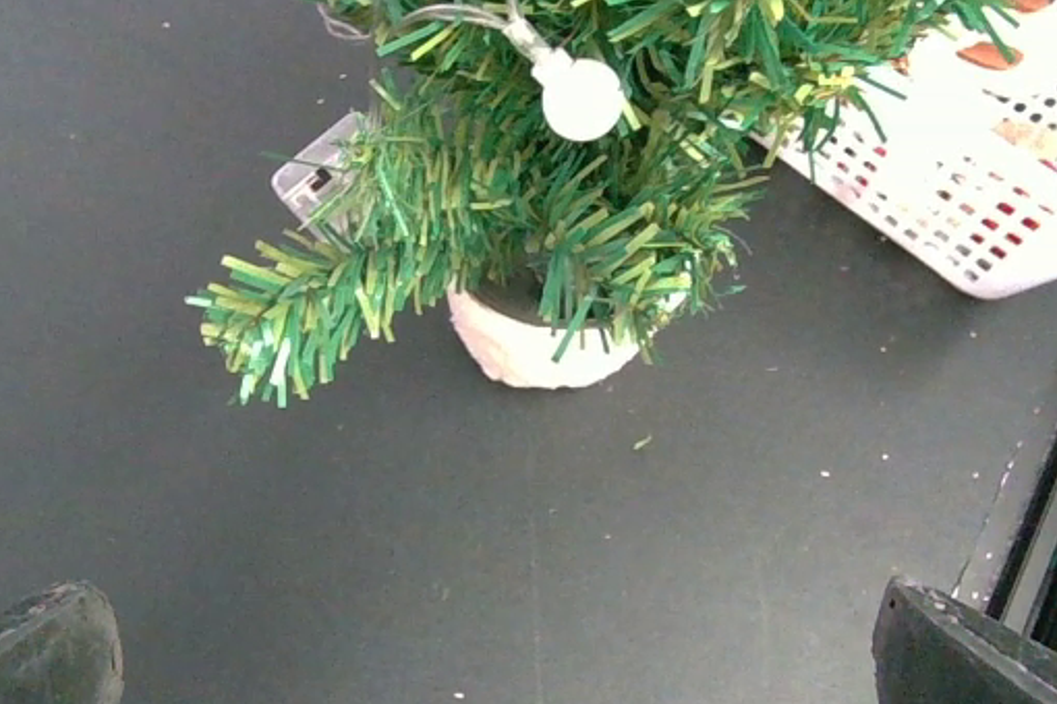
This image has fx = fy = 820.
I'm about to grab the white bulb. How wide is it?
1.5 cm wide.

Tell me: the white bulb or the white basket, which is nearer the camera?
That would be the white bulb.

